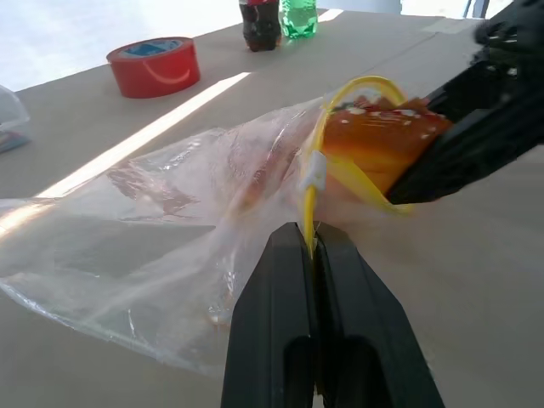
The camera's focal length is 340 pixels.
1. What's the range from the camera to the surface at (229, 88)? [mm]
Roughly 414 mm
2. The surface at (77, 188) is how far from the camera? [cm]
Roughly 26.4 cm
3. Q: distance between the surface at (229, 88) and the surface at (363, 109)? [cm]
Roughly 30.5 cm
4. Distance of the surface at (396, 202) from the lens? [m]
Roughly 0.154 m
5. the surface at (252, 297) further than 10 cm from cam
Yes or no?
No
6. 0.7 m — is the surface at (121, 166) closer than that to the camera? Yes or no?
Yes
